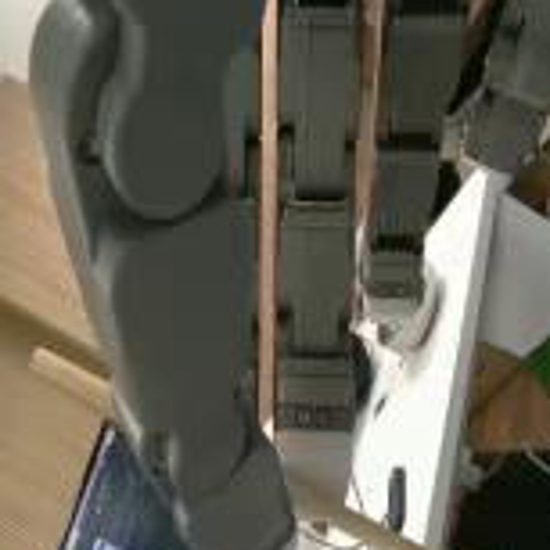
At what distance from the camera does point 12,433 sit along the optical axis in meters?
2.387

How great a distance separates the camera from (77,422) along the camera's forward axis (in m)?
2.454

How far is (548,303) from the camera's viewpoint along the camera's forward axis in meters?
0.625

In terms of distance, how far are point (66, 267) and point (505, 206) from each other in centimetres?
225.5

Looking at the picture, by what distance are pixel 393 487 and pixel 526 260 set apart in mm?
281

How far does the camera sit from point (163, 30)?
0.218 feet

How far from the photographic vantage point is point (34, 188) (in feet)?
8.391

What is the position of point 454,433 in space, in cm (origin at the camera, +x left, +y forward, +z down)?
(-19.4, 51.9, 12.9)

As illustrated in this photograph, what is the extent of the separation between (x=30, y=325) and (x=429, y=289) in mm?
2383

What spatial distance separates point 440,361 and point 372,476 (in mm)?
182

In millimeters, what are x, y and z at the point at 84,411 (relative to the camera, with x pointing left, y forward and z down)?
(954, 2473, 518)

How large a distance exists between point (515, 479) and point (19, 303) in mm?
2268

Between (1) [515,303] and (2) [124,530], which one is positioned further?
(2) [124,530]

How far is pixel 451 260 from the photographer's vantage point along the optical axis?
66.0 cm

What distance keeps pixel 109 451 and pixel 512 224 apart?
26.57 inches

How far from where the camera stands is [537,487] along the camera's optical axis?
2.335 feet

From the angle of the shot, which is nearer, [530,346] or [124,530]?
[530,346]

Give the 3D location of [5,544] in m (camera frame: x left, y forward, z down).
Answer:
(1.243, 2.251, 0.938)

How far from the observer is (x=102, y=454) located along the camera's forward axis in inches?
32.36

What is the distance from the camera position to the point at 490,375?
6.199 feet
